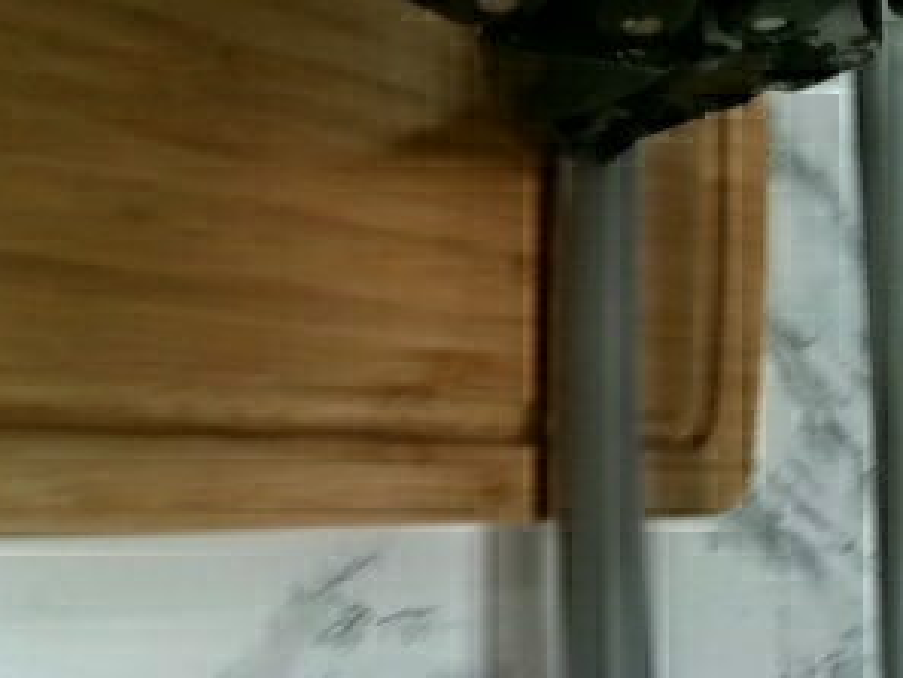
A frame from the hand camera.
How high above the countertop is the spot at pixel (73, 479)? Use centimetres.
around 1.7 cm
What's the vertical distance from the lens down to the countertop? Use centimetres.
around 16.6 cm
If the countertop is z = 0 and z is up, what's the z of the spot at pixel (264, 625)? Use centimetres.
around 0.0 cm
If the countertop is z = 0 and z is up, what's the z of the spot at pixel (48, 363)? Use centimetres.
around 1.7 cm
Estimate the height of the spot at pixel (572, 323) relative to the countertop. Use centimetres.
around 2.7 cm
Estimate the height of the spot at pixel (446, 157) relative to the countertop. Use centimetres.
around 1.9 cm
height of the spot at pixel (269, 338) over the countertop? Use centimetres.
around 1.8 cm
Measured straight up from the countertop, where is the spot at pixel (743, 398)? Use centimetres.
around 2.0 cm
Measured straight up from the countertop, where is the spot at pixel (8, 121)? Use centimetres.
around 1.8 cm
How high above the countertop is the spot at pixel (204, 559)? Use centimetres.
around 0.0 cm
